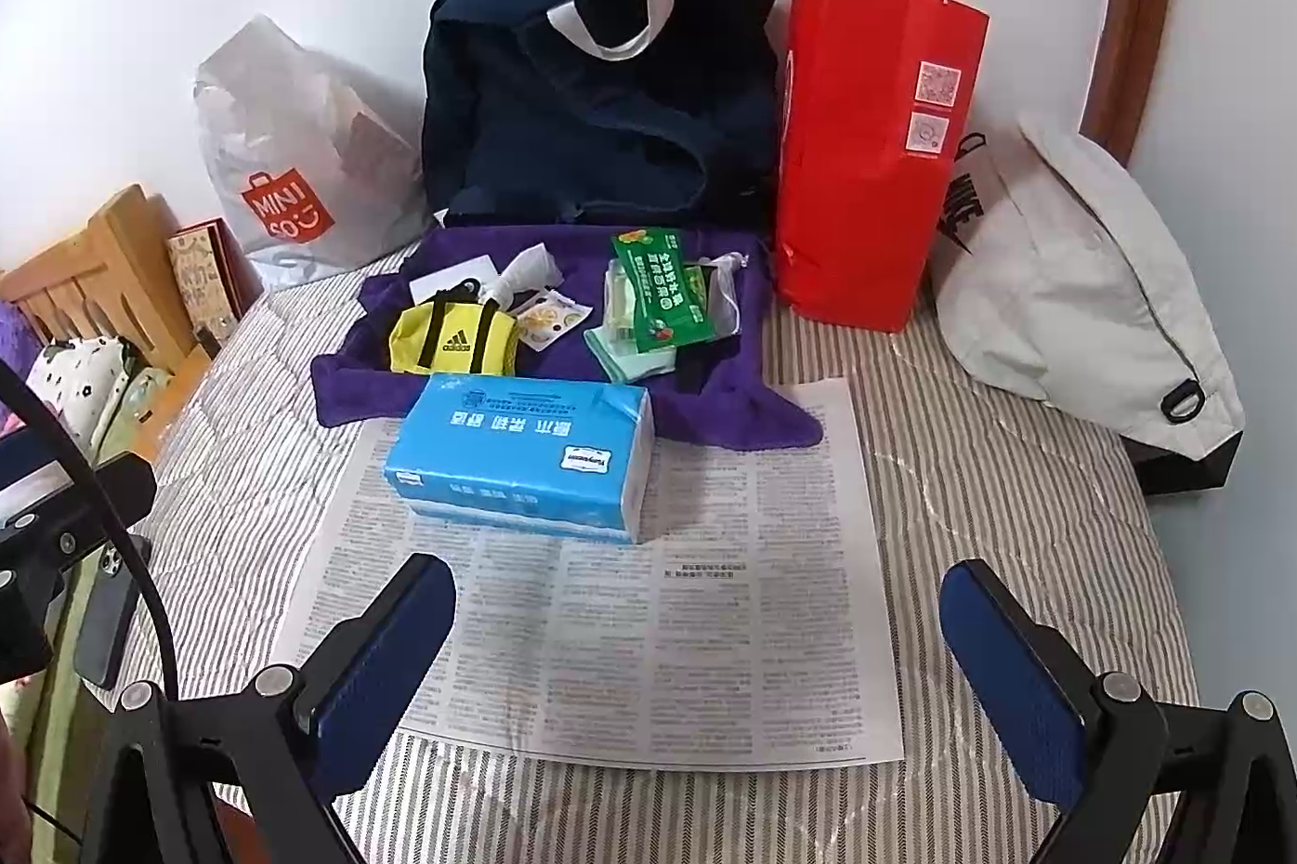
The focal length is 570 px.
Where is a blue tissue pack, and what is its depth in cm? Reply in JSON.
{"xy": [555, 458], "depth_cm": 31.2}
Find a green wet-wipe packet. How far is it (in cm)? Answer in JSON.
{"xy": [668, 307], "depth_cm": 41.3}
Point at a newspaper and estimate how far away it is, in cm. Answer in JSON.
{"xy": [730, 642], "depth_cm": 29.4}
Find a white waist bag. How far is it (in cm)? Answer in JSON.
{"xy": [1070, 303], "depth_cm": 32.9}
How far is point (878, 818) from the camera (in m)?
0.22
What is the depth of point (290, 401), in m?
0.43
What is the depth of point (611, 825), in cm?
22.7
